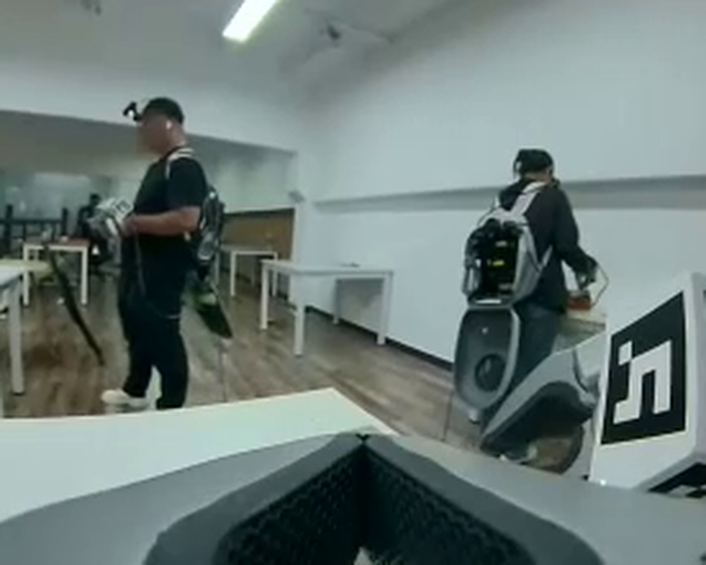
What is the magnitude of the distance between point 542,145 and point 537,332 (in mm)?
1283

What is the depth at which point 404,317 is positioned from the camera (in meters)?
3.507

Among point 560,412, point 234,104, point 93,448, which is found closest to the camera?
point 560,412

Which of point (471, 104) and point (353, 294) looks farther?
point (353, 294)

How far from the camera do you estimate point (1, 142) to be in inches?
155.61

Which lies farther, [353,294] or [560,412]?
[353,294]

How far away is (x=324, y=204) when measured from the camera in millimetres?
4548

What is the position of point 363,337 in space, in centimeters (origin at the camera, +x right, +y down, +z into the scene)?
(10.4, 56.3, 394.7)

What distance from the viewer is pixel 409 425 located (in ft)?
7.072

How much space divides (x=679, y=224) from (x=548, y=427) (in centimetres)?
215.6

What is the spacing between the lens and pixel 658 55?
154.6 cm

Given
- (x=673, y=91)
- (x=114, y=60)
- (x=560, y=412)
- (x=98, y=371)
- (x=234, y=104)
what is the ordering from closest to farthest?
(x=560, y=412), (x=673, y=91), (x=98, y=371), (x=114, y=60), (x=234, y=104)

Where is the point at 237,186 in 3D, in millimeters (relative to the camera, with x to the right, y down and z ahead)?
(-2017, -1660, 6480)

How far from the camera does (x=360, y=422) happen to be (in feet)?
1.957

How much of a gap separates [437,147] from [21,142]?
5363 mm

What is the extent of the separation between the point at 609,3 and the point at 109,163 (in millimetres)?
5983

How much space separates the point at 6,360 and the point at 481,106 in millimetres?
3809

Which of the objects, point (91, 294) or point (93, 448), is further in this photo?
point (91, 294)

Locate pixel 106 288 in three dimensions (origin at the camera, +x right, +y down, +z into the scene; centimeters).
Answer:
(-344.7, 14.0, 495.3)

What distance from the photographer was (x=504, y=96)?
7.887ft

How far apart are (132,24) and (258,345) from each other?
3655 mm

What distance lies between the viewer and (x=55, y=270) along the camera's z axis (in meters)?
2.281

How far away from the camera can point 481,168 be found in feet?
8.635
